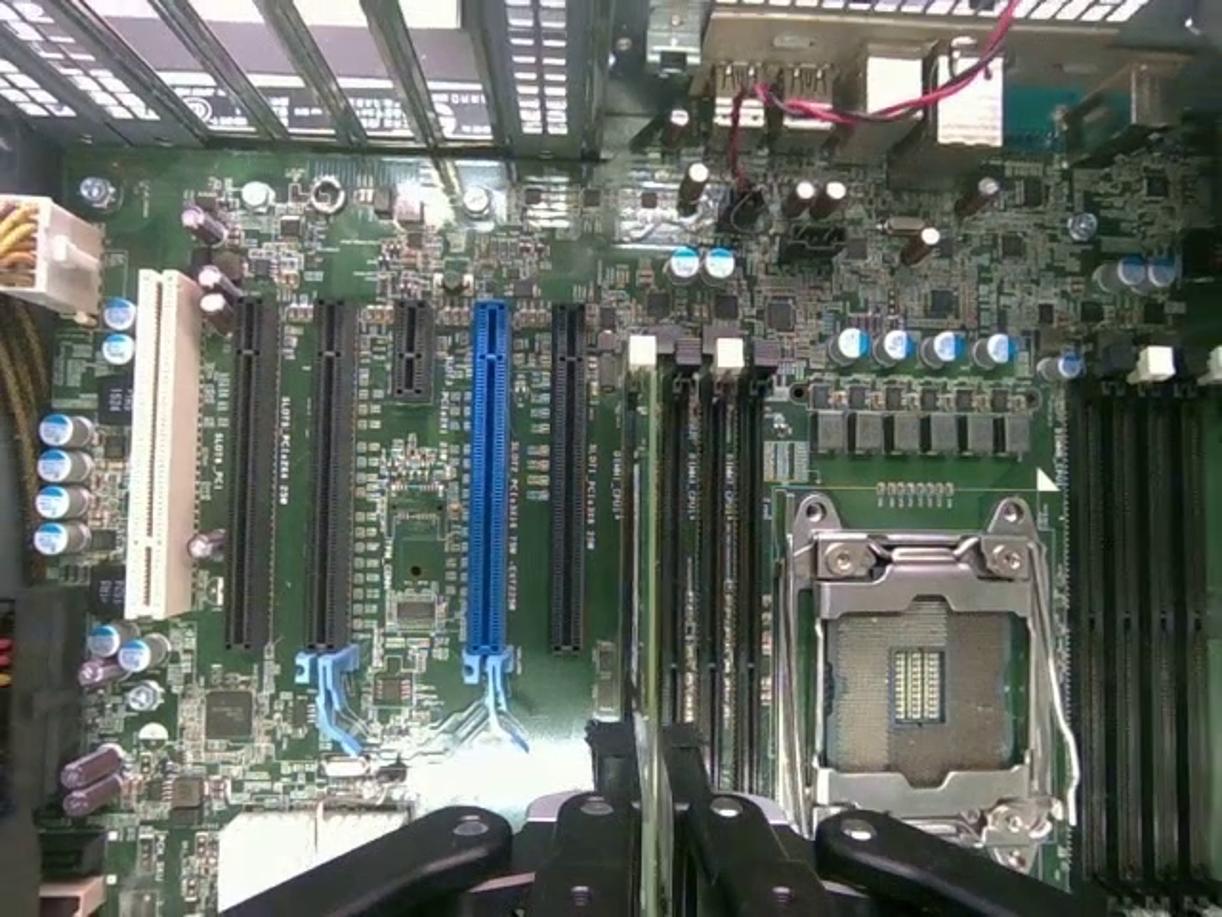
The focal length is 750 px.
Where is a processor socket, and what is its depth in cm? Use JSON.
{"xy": [915, 669], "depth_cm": 20.3}
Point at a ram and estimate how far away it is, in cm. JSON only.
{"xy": [650, 553], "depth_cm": 19.9}
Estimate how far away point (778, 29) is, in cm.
17.9
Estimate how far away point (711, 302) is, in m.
0.207
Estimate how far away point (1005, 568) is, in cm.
20.2
